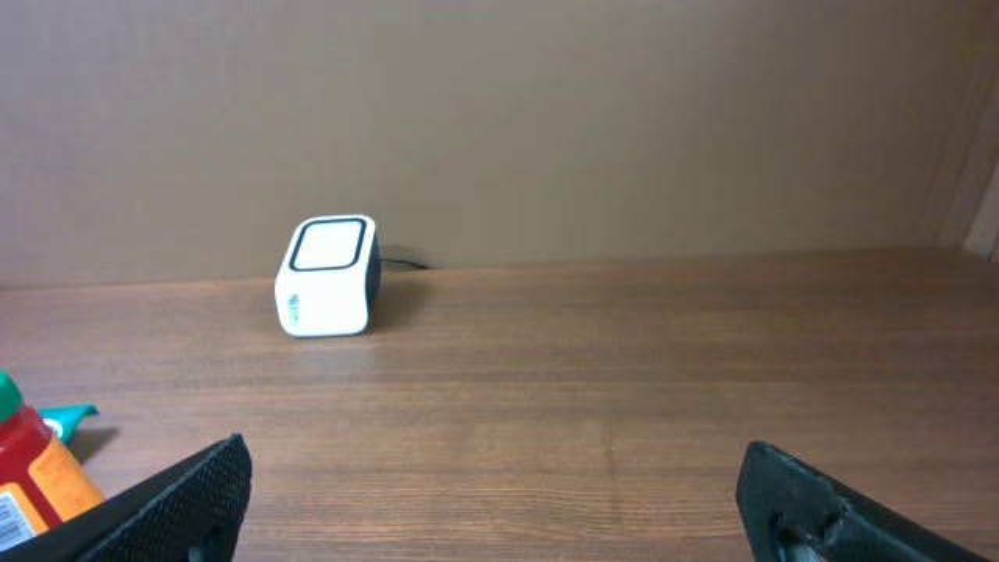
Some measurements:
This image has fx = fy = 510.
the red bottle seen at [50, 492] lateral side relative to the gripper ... Left.
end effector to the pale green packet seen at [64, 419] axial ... 22.4 cm.
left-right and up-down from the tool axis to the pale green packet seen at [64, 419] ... 32.3 cm to the left, then 18.0 cm down.
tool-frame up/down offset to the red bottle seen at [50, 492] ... 8.8 cm down.
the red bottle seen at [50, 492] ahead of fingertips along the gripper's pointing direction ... 7.2 cm.
